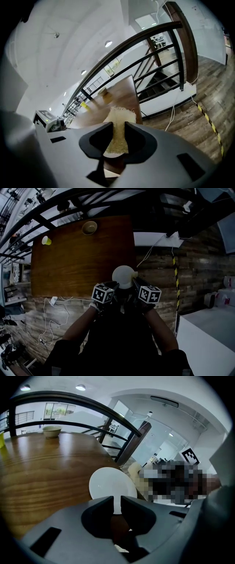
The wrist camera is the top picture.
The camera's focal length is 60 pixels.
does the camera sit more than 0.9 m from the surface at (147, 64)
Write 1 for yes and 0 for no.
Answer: 1
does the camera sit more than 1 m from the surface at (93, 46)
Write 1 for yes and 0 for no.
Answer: 1
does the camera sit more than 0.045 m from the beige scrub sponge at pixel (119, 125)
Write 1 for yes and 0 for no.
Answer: 1
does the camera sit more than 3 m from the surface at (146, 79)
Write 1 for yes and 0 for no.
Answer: 0
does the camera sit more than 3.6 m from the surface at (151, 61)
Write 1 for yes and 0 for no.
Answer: 0
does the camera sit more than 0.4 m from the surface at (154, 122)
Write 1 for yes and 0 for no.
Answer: 1
